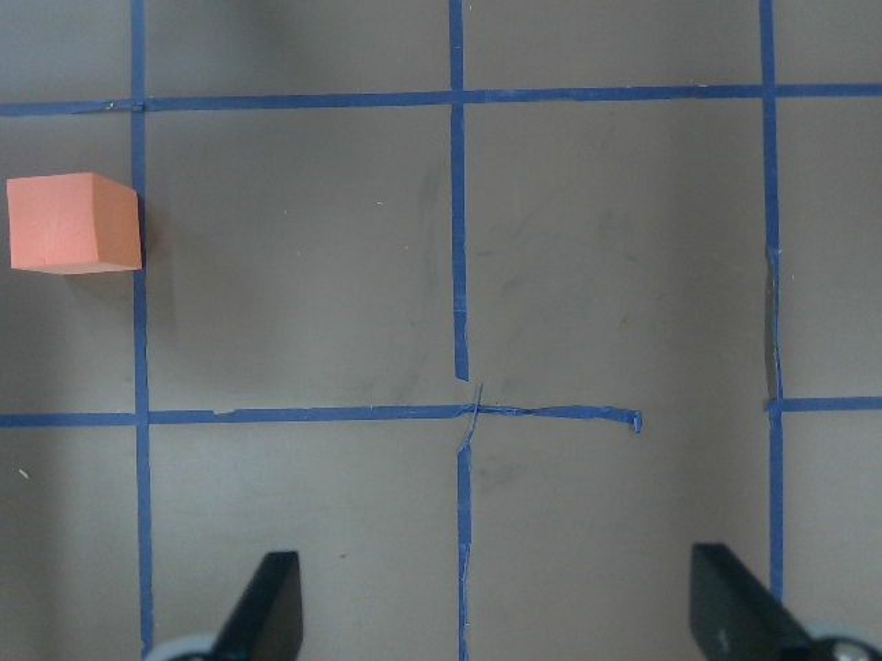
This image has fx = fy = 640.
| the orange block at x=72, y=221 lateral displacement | left: 0.26 m |
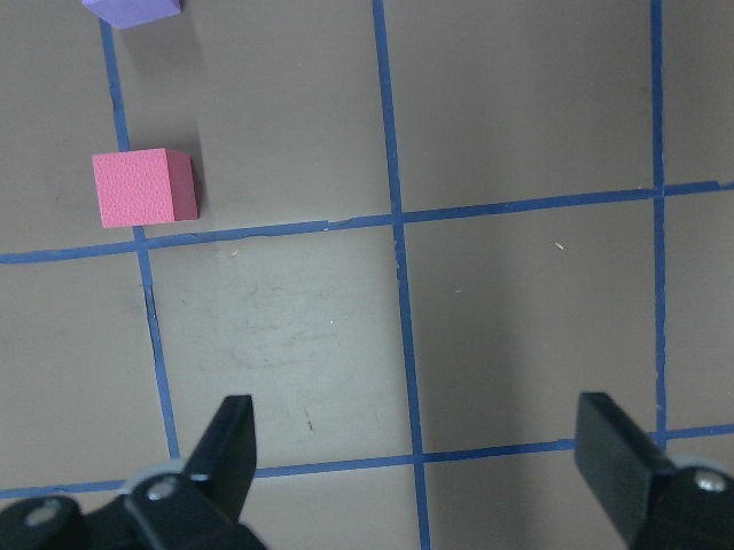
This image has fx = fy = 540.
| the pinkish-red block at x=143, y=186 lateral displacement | left: 0.21 m |
